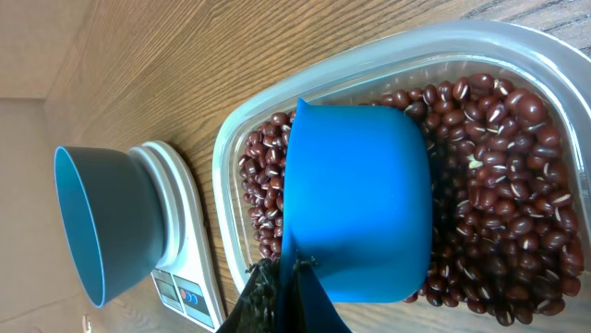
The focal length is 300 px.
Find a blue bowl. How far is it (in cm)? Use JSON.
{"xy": [107, 198], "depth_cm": 25.8}
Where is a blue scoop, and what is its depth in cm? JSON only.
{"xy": [357, 212], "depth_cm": 9.0}
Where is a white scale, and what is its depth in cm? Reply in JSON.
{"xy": [183, 277], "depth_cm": 34.1}
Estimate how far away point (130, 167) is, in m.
0.30
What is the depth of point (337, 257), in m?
0.09
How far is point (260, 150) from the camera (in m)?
0.14
